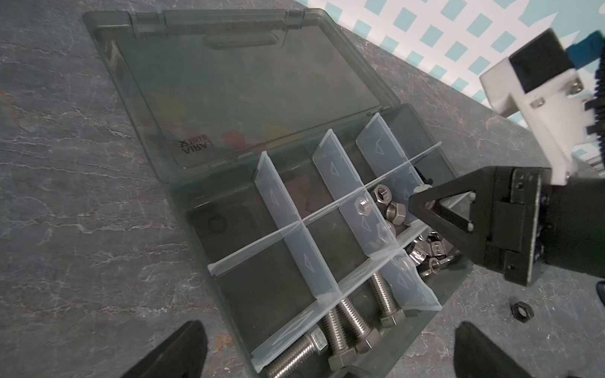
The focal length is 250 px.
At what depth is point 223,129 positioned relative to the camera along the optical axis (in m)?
0.276

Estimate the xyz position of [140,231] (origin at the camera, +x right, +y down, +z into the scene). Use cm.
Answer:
(-13.0, 3.3, 21.8)

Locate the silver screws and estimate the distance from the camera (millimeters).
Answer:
(355, 323), 222 millimeters

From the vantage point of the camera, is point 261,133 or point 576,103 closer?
point 576,103

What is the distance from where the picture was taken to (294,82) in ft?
1.102

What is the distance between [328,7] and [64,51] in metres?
0.372

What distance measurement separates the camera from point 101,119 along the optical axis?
244 millimetres

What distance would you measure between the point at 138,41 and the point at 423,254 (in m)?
0.376

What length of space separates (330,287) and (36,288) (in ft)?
0.659

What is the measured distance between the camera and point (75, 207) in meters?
0.212

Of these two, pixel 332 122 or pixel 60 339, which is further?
pixel 332 122

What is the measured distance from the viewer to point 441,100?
1.448ft

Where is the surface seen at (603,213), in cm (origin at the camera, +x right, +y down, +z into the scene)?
(16.4, 1.3, 12.0)

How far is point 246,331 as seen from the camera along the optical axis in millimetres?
209

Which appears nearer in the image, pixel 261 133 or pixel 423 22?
pixel 261 133

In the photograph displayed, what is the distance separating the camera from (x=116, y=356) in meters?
0.184

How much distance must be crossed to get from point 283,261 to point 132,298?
11.6cm

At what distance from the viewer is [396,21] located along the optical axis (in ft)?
1.441

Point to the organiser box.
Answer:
(202,245)
